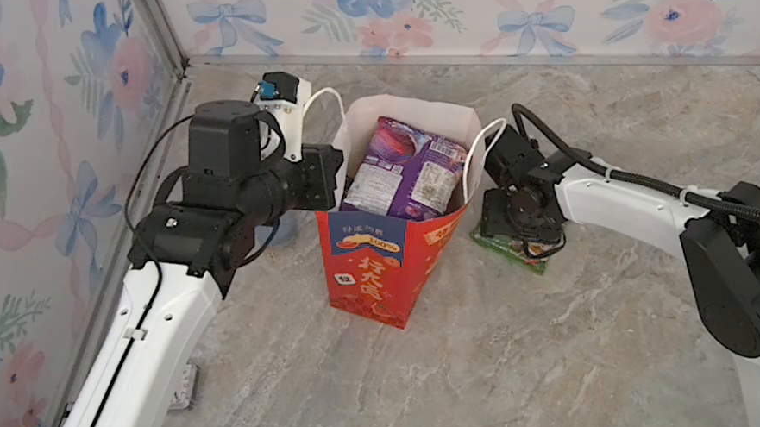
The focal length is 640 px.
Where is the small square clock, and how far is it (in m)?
(184, 393), 0.820 m
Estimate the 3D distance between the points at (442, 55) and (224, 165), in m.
0.742
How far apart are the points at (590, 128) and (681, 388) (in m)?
0.446
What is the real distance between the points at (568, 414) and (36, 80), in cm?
82.6
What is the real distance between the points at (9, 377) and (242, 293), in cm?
28.7
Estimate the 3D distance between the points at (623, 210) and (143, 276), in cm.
43.4
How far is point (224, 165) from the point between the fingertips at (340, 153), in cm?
22.5
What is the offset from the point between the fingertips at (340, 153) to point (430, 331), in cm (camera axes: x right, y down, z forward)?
10.5, 25.4, 13.0
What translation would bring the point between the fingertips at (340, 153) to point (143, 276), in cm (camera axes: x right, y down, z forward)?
-10.4, 8.2, -27.8
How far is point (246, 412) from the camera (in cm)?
83.3
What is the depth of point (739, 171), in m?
1.077
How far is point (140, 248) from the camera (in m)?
0.510
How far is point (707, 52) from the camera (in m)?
1.263
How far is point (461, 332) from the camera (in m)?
0.900
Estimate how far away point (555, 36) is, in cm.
123.2
